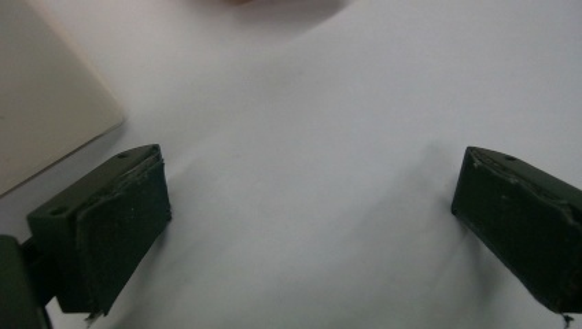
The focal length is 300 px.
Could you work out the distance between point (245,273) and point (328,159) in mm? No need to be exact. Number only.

47

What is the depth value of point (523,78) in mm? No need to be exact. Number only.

124

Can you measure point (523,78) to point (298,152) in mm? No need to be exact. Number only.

102

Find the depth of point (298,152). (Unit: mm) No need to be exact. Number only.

107

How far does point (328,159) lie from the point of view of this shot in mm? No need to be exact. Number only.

106

